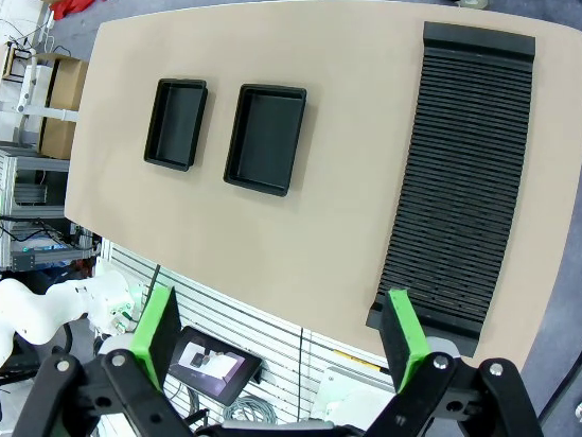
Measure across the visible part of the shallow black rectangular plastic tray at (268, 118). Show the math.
True size ≈ 18.9 cm
Edge pixels: (254, 189), (274, 86)
Apparent size = √((274 − 254)² + (189 − 86)²) = 105 px
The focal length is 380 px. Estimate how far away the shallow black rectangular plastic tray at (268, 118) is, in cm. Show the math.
Depth = focal length × true size ÷ apparent size = 380 × 18.9 ÷ 105 = 68.4 cm
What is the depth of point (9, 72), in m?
2.602
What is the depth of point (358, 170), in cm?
61.4
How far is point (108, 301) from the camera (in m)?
1.013
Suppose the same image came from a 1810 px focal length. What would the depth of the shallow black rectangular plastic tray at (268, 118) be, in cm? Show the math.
Depth = focal length × true size ÷ apparent size = 1810 × 18.9 ÷ 105 = 325.8 cm
